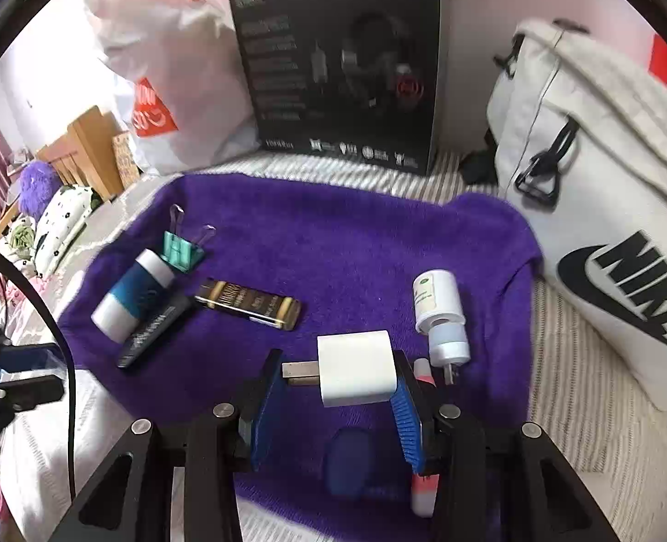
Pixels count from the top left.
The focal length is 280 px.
- Depth to the spot at pixel <294, 198>, please.
- 9.0 in
- Is the camera more than 9 in away from the spot at pixel <446, 146>? (Y/N)
- Y
- What's the straight distance from the spot at pixel <446, 146> over to the small white spray bottle @ <439, 315>?
- 10.5 in
- what's the real distance the black case @ <154, 331> to the spot at pixel <294, 198>
- 6.0 in
- What distance separates the black case @ <154, 331> from the camera?
- 6.9 in
- checking depth order, the small white spray bottle @ <439, 315> or the green binder clip @ <179, 250> nearer the camera?
- the small white spray bottle
- Now find how far the spot at pixel <474, 492> is from the green binder clip @ <179, 250>.
- 9.8 in
- Need depth of the white charger plug @ <357, 368> from the camera.
- 3.9 in
